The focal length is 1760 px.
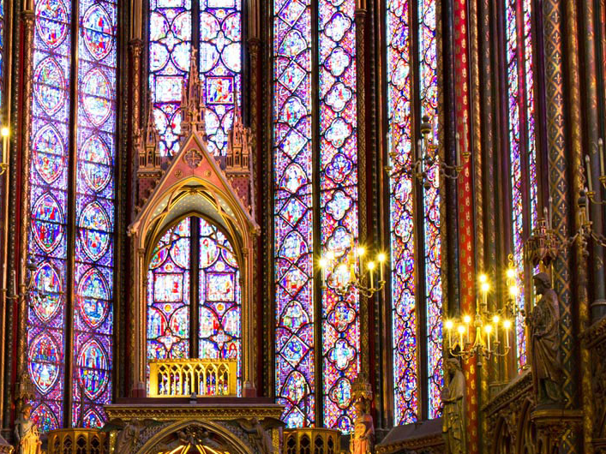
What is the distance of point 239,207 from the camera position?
31.3 metres

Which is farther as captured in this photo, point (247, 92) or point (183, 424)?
point (247, 92)

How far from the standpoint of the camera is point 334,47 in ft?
115

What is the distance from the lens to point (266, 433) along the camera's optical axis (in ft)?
95.7

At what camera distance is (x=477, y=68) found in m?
27.7

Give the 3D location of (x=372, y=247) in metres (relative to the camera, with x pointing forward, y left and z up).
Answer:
(33.24, -1.30, -0.39)

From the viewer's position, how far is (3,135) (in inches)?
782

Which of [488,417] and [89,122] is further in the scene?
[89,122]

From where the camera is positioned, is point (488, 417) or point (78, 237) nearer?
point (488, 417)

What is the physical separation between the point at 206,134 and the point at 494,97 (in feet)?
31.0

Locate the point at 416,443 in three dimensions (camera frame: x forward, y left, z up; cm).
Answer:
(3010, -192, -368)

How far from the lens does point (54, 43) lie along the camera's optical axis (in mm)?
33986

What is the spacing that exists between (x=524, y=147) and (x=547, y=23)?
8.11 ft

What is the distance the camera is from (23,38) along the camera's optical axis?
33050mm

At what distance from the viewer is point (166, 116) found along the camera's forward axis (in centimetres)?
3506

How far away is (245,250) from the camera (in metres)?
31.2

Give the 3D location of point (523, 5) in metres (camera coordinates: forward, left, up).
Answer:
(24.78, -3.06, 3.09)

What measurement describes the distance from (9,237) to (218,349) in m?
4.63

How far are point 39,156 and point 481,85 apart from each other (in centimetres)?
965

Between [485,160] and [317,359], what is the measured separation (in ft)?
26.8

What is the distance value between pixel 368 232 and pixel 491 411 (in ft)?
25.1
